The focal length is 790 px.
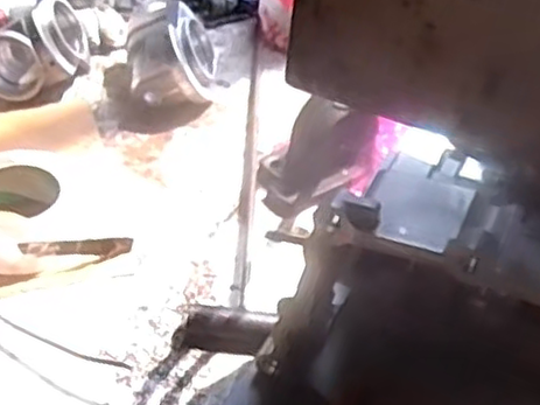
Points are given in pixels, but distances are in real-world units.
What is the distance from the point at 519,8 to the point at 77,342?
466 millimetres

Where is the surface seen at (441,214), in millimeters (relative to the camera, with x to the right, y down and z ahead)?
(97, 7, 461)

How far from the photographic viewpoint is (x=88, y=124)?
85.0 centimetres

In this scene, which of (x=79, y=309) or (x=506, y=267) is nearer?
(x=506, y=267)

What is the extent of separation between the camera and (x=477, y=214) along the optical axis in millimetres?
455

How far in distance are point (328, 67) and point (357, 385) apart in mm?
270

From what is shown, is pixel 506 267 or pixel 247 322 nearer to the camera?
pixel 506 267

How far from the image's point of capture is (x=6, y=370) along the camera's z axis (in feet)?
1.95

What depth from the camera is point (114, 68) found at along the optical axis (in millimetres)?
942

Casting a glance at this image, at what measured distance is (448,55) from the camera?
28.6cm

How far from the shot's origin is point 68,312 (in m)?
0.65

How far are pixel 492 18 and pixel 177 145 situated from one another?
59.8 cm

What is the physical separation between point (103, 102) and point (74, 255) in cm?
26.2

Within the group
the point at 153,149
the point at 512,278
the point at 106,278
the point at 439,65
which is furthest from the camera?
the point at 153,149

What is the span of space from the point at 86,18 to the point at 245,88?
0.22m

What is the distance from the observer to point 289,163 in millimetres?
800

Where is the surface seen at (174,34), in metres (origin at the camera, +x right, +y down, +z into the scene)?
(-0.101, -0.174, 0.825)

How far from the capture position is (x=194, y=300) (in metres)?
0.67

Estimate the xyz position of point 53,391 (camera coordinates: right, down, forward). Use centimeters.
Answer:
(-16.6, 14.4, 58.6)

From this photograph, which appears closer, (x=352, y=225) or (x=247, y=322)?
(x=352, y=225)

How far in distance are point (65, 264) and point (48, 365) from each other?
0.351ft

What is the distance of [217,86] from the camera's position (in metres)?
0.91

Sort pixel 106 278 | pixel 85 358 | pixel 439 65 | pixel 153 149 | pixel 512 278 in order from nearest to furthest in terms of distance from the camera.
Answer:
1. pixel 439 65
2. pixel 512 278
3. pixel 85 358
4. pixel 106 278
5. pixel 153 149
